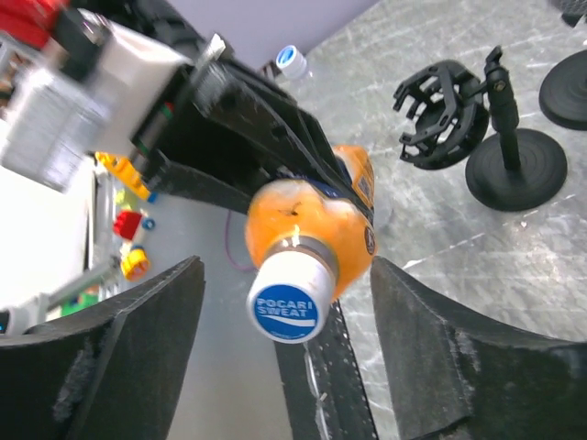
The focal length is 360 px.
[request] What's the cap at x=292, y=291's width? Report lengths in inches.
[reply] roughly 1.1 inches
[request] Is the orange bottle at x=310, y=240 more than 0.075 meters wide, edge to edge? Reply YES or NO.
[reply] NO
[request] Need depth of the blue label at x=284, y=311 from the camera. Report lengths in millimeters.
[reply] roughly 130 millimeters
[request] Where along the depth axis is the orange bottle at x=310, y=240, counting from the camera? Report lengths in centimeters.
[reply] roughly 14.8 centimeters
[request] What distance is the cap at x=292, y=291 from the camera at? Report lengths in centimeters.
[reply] roughly 12.6 centimeters
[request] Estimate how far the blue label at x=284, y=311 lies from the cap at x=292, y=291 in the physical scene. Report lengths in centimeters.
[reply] roughly 0.9 centimeters
